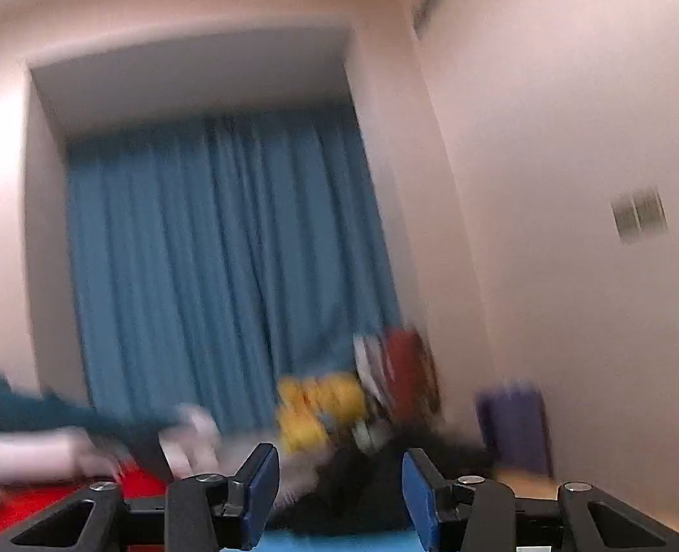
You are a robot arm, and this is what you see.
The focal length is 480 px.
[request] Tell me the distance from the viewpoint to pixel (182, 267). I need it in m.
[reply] Maybe 2.3 m.
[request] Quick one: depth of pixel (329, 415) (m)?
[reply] 1.7 m, roughly.
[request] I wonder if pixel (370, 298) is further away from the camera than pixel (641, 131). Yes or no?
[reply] yes
